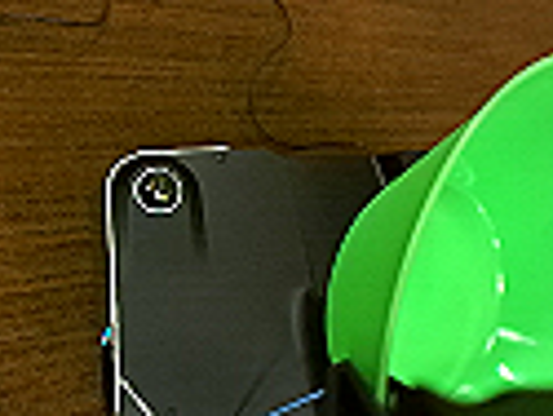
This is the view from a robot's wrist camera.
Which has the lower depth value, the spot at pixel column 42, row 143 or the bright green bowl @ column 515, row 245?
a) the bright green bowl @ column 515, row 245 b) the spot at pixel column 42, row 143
a)
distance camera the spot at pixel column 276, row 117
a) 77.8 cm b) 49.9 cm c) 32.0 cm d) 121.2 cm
a)
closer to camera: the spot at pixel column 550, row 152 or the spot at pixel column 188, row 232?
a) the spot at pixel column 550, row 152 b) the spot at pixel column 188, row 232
a)
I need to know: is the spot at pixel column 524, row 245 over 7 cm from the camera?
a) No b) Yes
b)
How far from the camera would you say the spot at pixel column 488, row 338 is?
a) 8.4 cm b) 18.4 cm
b)
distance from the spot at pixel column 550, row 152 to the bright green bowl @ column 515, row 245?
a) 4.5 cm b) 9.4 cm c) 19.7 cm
a)
